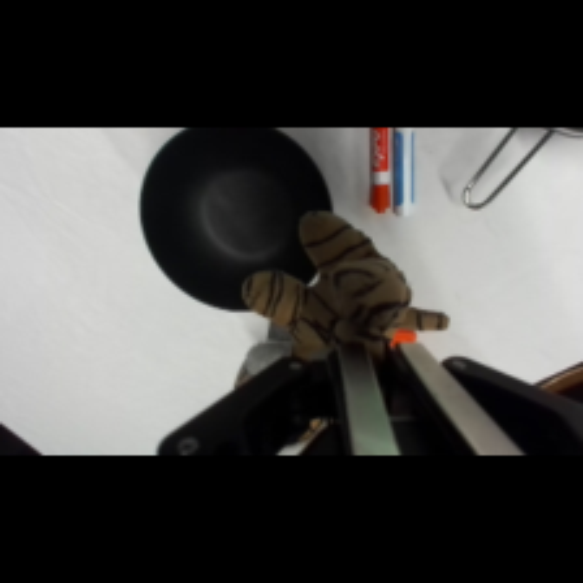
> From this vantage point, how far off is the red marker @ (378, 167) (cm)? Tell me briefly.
The distance from the camera to the red marker @ (378, 167) is 30.7 cm.
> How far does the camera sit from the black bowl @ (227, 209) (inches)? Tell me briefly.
The black bowl @ (227, 209) appears at a camera distance of 13.4 in.
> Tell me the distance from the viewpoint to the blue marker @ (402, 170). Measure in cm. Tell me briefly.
Measured from the camera, the blue marker @ (402, 170) is 30.6 cm away.
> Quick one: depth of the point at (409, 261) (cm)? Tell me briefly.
Seen from the camera, the point at (409, 261) lies at a depth of 35.6 cm.
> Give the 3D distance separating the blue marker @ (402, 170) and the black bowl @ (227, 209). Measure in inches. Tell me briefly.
The Euclidean distance from the blue marker @ (402, 170) to the black bowl @ (227, 209) measures 7.2 in.
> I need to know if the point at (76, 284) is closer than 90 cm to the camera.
yep
